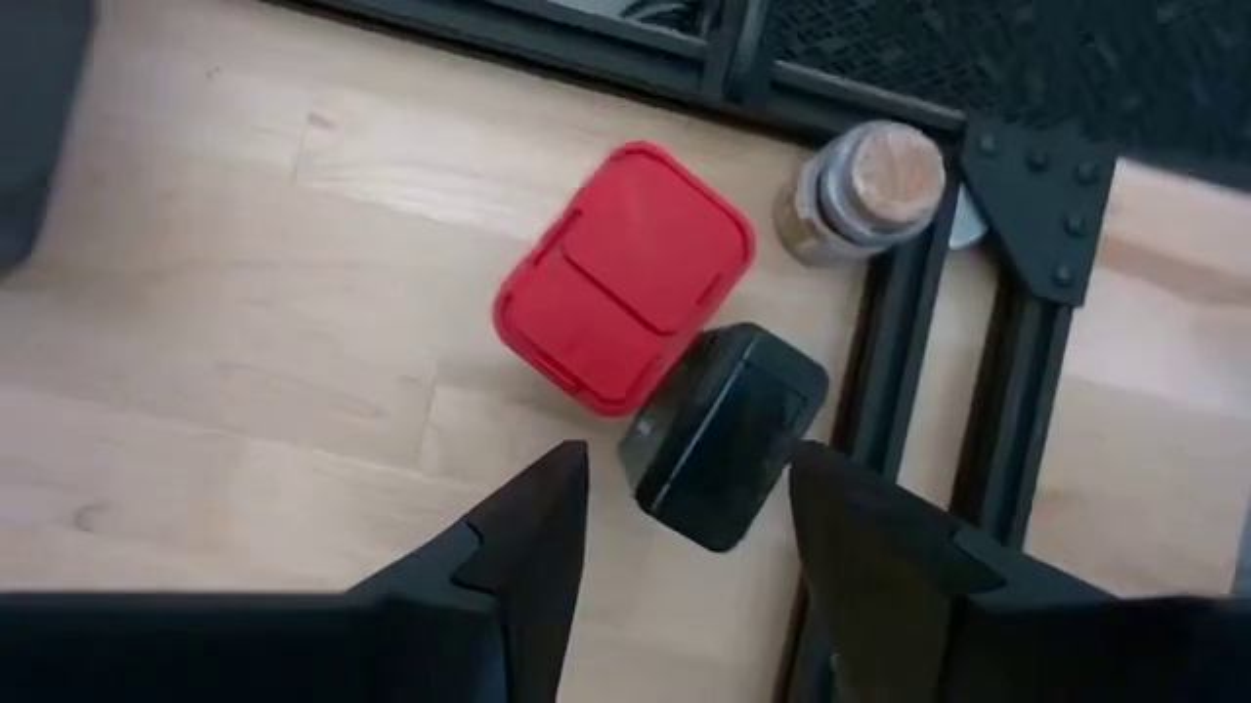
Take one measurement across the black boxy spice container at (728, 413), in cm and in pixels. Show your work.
Physical size ≈ 5.6 cm
Opposite edges: (661, 522), (773, 336)
Apparent size = √((773 − 661)² + (522 − 336)²) = 217 px
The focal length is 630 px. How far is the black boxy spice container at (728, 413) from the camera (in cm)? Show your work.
Depth = focal length × physical size / apparent size = 630 × 5.6 / 217 = 16.3 cm
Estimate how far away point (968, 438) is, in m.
0.249
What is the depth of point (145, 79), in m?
0.229
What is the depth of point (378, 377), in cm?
23.5
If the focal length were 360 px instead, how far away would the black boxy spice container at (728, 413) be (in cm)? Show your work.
Depth = focal length × physical size / apparent size = 360 × 5.6 / 217 = 9.3 cm
